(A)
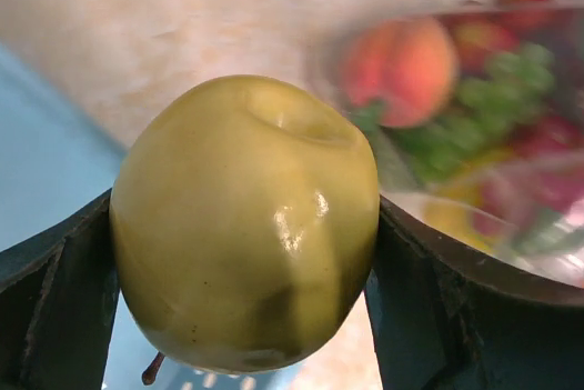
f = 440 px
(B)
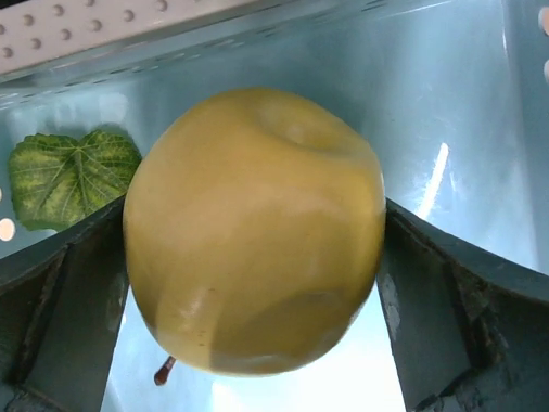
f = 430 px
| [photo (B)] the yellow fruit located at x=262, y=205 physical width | 6.7 centimetres |
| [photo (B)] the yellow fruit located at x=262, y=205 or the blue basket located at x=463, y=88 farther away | the blue basket |
